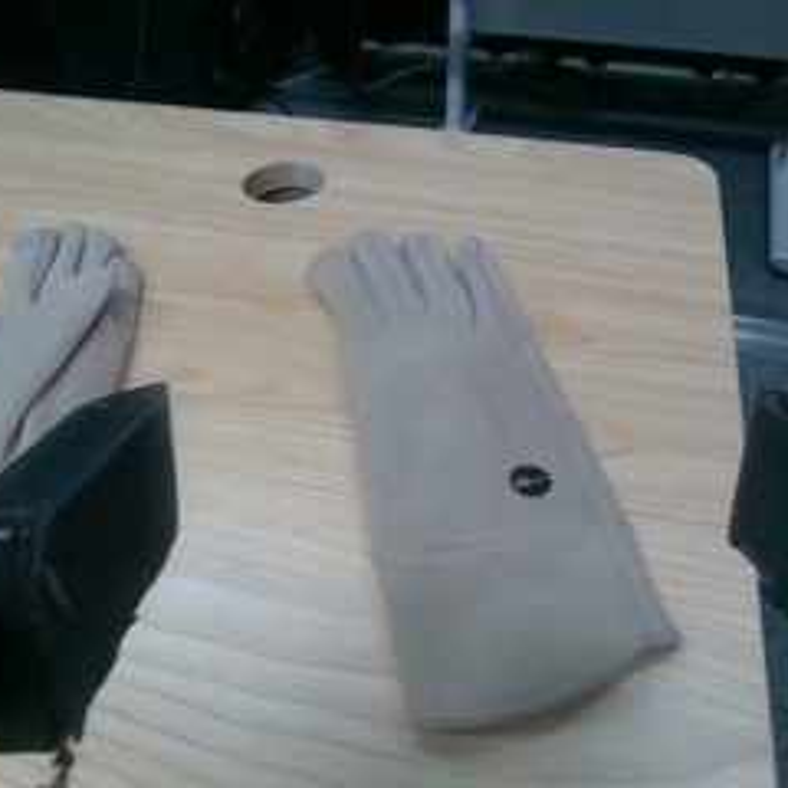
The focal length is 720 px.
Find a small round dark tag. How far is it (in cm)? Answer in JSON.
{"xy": [530, 481], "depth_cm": 25.2}
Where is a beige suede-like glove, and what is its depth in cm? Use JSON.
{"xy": [526, 612], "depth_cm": 22.7}
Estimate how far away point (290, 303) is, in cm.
34.8
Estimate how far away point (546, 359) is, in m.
0.315
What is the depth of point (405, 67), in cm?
200.0
